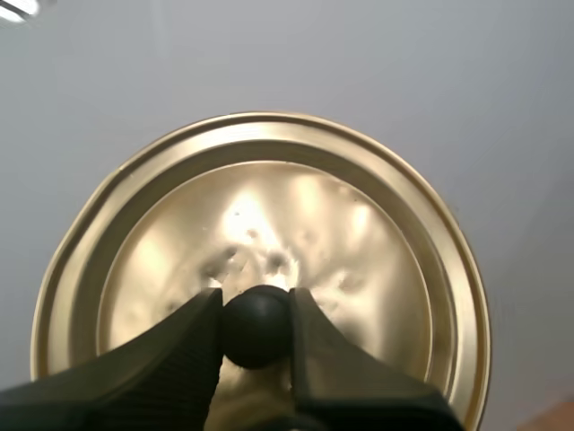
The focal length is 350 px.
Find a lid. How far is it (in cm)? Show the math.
Pixel: (242, 201)
Opposite edges: (66, 234), (481, 283)
Size in pixels = √((481 − 66)² + (283 − 234)²) = 418 px
Real size ≈ 16.0 cm
Depth = focal length × real size / size in pixels = 350 × 16.0 / 418 = 13.4 cm
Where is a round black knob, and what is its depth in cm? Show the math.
Pixel: (256, 318)
Opposite edges: (256, 286), (256, 368)
Size in pixels = 368 − 286 = 82 px
Real size ≈ 2.7 cm
Depth = focal length × real size / size in pixels = 350 × 2.7 / 82 = 11.5 cm
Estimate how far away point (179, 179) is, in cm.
14.7
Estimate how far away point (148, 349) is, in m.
0.078
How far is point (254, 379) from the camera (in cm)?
12.9
